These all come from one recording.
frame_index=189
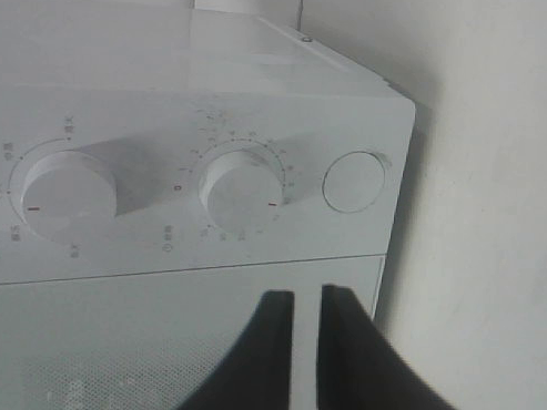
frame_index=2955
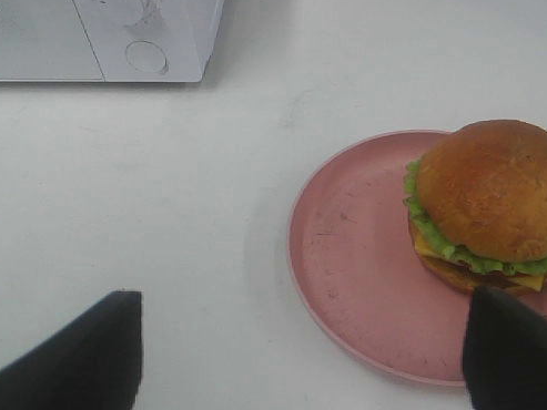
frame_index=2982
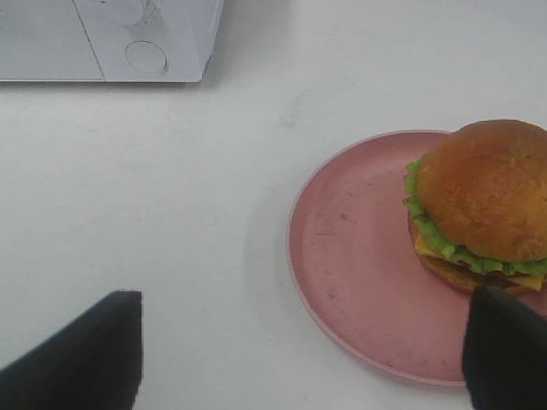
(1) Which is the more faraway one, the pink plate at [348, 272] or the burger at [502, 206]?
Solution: pink plate
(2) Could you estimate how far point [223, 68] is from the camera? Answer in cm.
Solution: 56
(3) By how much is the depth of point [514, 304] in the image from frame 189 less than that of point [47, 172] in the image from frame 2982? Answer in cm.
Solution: 25
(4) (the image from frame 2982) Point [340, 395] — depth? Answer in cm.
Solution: 35
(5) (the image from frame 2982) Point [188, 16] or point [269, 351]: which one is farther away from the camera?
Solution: point [188, 16]
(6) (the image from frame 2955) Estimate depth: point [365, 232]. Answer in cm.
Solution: 42
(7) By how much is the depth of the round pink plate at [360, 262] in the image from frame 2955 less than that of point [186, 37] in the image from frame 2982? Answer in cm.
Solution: 8
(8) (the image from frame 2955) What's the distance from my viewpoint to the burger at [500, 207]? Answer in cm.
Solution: 32
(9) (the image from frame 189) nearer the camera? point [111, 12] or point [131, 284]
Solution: point [131, 284]
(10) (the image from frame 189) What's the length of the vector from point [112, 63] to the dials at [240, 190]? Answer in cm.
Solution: 9
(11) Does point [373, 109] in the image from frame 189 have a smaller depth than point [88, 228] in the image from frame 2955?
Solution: yes
